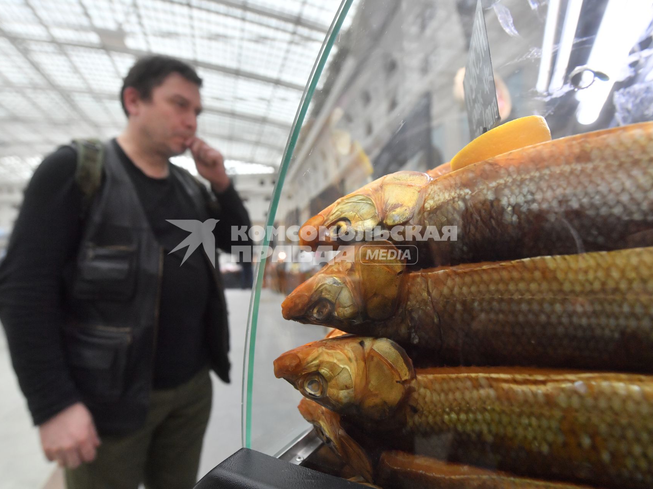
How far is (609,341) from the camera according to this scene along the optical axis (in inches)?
9.0

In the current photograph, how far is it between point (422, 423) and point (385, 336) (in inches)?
2.8

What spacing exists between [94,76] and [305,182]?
7.82m

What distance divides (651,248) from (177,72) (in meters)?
1.11

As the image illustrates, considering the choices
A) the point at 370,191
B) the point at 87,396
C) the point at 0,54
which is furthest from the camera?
the point at 0,54

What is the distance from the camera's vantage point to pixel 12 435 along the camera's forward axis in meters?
1.77

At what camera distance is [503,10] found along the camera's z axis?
0.44 meters

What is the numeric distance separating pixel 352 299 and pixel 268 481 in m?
0.16

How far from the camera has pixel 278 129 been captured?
293 inches

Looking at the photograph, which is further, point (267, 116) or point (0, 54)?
point (267, 116)

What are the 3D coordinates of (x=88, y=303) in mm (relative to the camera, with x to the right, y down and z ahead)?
(-555, 137, 728)

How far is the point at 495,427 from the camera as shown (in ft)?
0.80

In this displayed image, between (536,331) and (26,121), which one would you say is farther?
(26,121)

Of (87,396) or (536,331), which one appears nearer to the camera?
(536,331)

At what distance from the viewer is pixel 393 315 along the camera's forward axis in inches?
11.1

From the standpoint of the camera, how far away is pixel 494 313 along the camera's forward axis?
0.83 feet

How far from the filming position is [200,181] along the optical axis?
1.09 m

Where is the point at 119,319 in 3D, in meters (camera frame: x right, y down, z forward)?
(-0.48, 0.17, 0.73)

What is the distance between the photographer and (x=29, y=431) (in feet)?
5.94

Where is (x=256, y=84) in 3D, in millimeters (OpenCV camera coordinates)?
(-1354, -3072, 6160)

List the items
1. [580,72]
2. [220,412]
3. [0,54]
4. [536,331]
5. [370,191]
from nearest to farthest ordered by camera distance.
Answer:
1. [536,331]
2. [370,191]
3. [580,72]
4. [220,412]
5. [0,54]

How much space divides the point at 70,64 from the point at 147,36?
5.67ft

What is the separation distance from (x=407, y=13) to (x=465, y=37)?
0.41 ft
